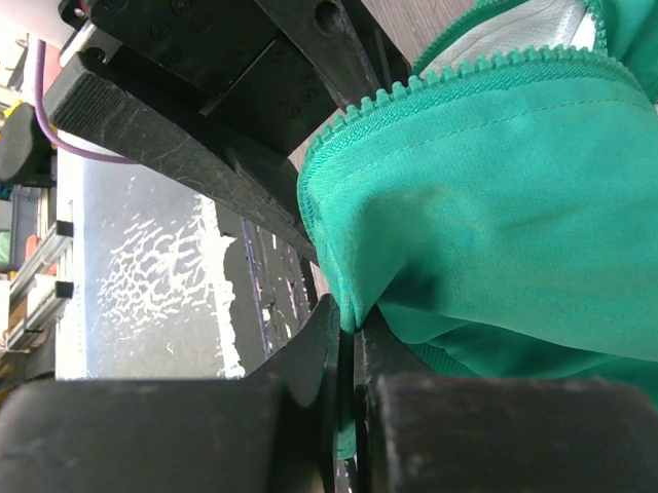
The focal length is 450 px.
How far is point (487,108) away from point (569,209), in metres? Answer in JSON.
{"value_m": 0.033}
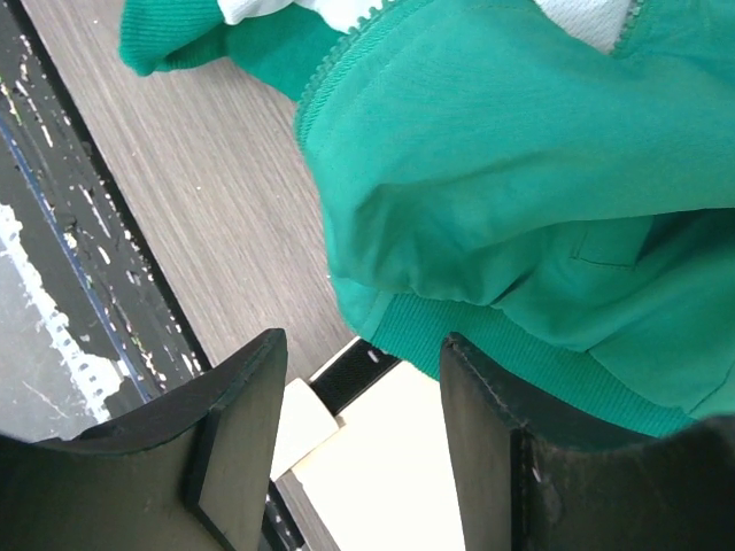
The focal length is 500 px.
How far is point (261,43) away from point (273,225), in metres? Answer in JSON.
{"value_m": 0.086}
